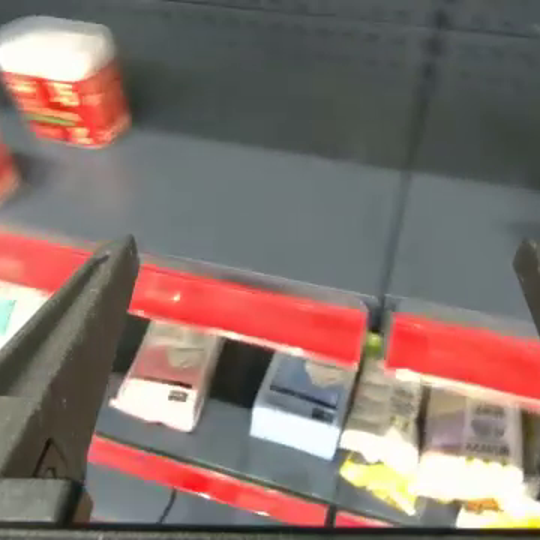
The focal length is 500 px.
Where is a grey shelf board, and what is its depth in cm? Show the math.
Pixel: (276, 215)
Edge pixels: (21, 173), (387, 235)
Size in the image = √((387 − 21)² + (235 − 173)²) = 371 px
Real size ≈ 29.2 cm
Distance from the camera = focal length × real size ÷ size in the image = 500 × 29.2 ÷ 371 = 39.4 cm
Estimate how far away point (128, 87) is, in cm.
48.7
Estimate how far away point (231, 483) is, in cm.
64.5
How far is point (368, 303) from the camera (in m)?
0.305
